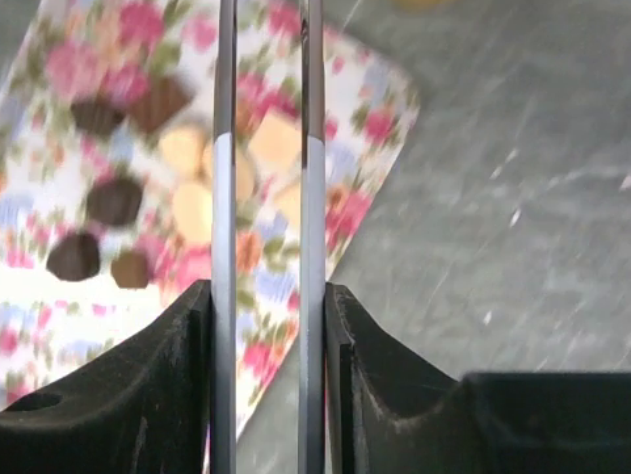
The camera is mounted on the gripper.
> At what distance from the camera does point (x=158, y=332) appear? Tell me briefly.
It's roughly 107 mm from the lens.
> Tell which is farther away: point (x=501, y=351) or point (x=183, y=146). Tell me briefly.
The more distant is point (x=501, y=351).
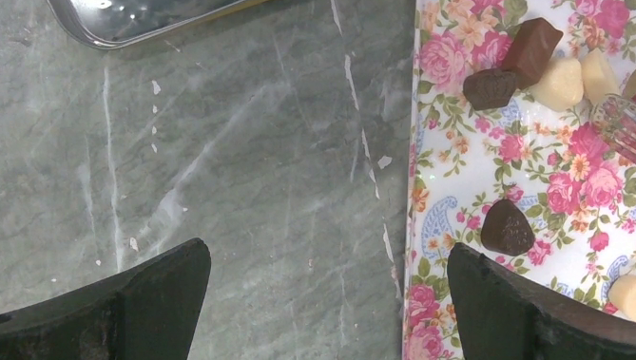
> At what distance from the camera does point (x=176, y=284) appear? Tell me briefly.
It's roughly 122 mm from the lens.
